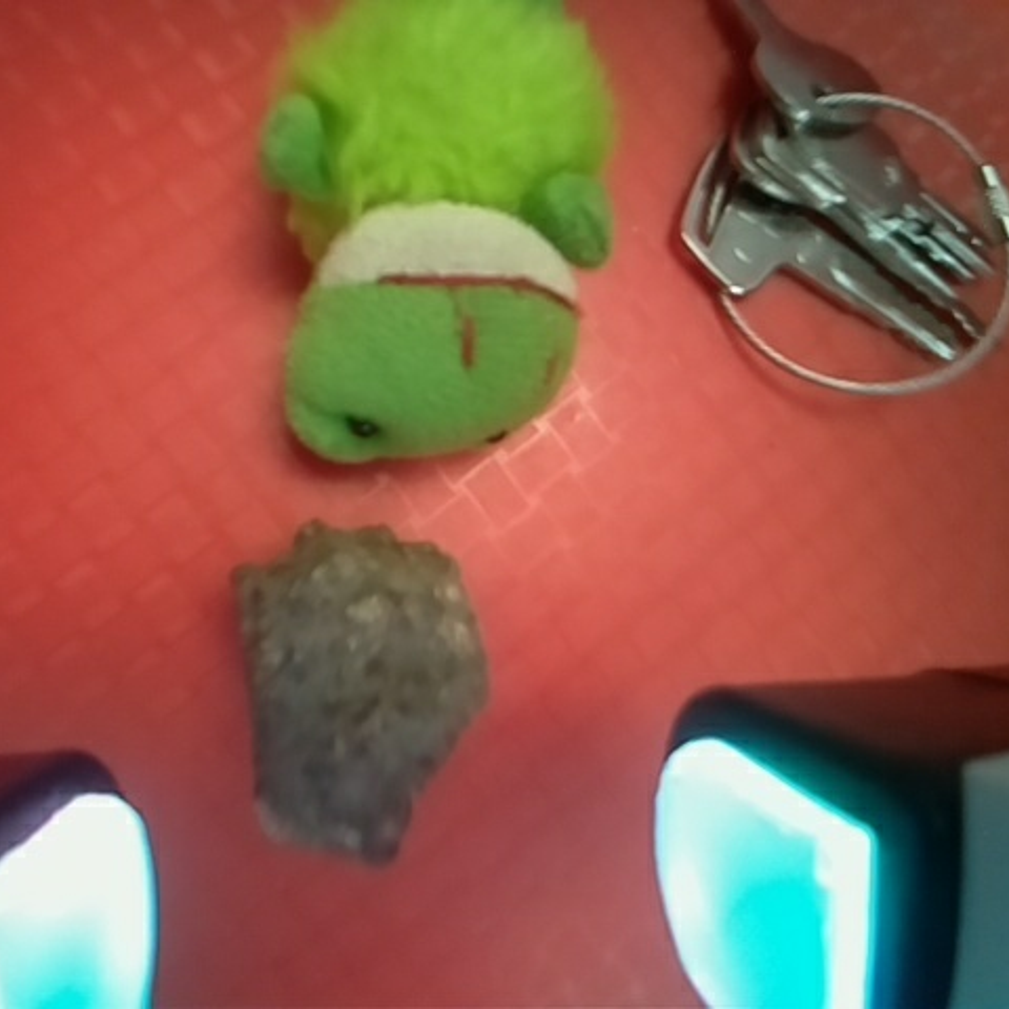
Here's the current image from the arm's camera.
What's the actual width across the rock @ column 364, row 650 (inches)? It measures about 1.1 inches.
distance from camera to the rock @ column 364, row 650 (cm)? 8.0 centimetres.
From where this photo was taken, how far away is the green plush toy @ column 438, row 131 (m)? Around 0.077 metres.
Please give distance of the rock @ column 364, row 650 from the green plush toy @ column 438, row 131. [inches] Looks like 2.4 inches.
